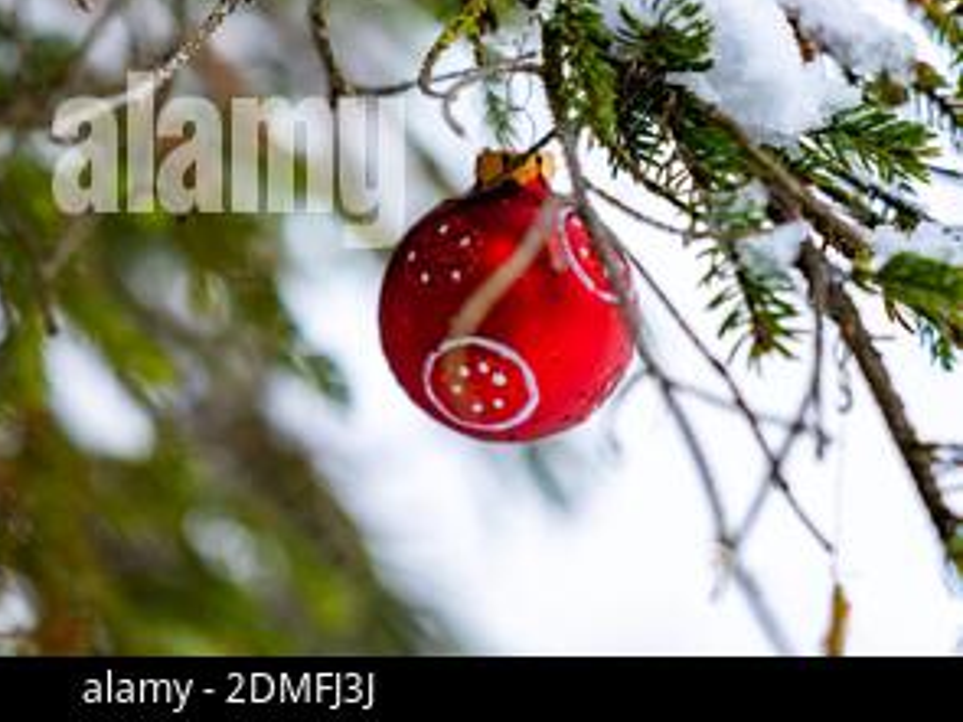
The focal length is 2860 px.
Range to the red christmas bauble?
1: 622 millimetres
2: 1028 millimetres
1
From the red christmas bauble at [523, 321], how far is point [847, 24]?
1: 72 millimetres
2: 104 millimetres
2
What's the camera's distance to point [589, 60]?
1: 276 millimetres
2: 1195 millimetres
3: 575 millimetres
3
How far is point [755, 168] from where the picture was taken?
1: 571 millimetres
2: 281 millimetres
1
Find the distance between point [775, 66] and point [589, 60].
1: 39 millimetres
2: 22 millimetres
1
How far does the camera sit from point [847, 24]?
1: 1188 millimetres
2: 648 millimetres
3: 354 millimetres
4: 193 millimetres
2
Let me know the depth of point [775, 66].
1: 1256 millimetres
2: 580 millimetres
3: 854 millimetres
2
